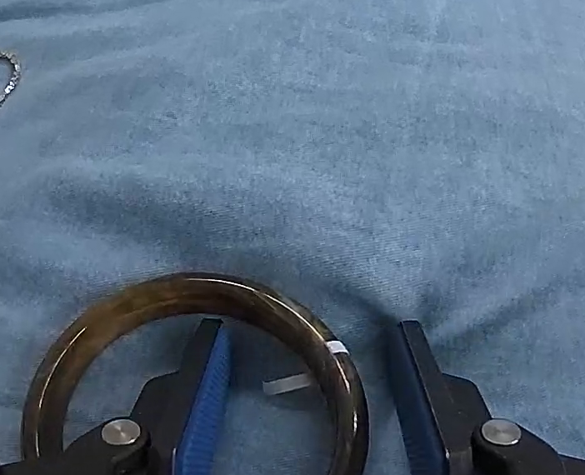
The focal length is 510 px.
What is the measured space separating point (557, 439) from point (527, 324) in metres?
0.027

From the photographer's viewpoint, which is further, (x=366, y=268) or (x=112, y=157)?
(x=112, y=157)

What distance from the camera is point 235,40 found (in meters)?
0.168

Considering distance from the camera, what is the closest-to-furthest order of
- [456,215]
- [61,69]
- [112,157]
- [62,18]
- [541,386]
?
[541,386] → [456,215] → [112,157] → [61,69] → [62,18]

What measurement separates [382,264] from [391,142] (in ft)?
0.127

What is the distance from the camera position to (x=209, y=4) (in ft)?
0.602

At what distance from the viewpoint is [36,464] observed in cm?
6.8

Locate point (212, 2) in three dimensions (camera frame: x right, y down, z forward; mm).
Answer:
(-32, -91, 184)

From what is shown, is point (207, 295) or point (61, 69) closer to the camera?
point (207, 295)

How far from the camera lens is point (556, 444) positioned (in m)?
0.092

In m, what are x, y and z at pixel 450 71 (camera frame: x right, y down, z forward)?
(0.050, -0.052, 0.152)

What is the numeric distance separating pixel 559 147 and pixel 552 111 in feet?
0.050

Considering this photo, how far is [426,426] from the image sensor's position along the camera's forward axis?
0.079 metres

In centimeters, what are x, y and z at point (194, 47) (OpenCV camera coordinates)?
(-3.4, -6.6, 16.8)

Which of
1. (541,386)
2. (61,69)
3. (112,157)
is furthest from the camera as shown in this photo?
(61,69)

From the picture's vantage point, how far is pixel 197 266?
0.394 ft

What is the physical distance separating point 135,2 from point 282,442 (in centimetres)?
17.8

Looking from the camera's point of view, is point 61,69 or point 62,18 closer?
point 61,69

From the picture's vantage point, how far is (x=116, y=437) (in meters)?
0.074

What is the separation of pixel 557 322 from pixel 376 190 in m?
0.055

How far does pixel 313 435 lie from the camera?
0.100 m

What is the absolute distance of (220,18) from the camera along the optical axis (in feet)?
0.580

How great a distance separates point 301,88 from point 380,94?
0.079ft
